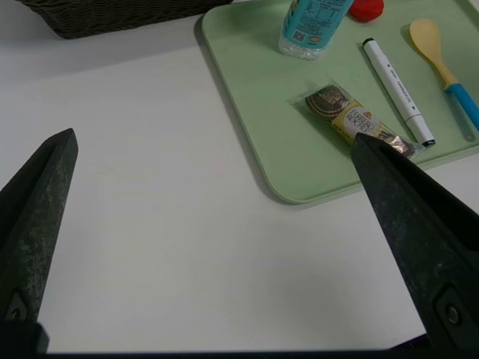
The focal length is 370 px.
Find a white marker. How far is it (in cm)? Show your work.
Position in the image: (410, 113)
Edge pixels: (365, 40), (430, 146)
Size in the image = √((430 − 365)² + (146 − 40)²) = 124 px
Real size ≈ 15.0 cm
Depth = focal length × real size / size in the image = 370 × 15.0 / 124 = 44.8 cm
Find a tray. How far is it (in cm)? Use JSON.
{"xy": [301, 152], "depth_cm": 39.7}
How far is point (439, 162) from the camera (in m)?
0.402
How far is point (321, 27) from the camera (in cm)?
40.2
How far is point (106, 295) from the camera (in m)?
0.325
